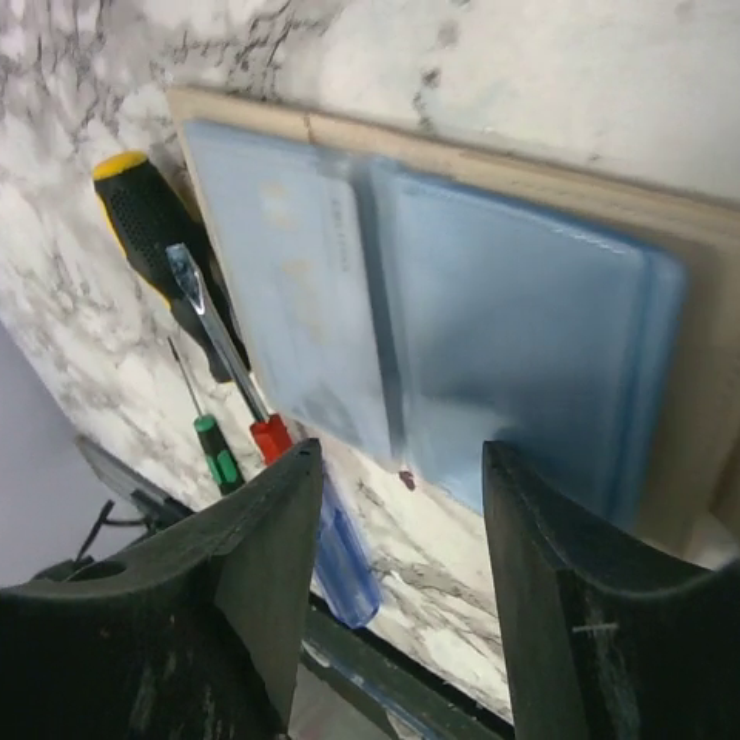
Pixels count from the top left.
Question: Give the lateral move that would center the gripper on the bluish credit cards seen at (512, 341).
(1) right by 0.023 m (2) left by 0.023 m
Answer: 1

